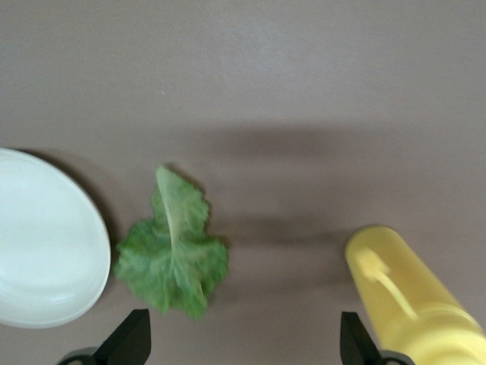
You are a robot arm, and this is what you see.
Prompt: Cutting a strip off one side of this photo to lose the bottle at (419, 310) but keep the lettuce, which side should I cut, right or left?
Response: right

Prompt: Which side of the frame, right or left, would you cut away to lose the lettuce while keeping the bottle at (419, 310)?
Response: left

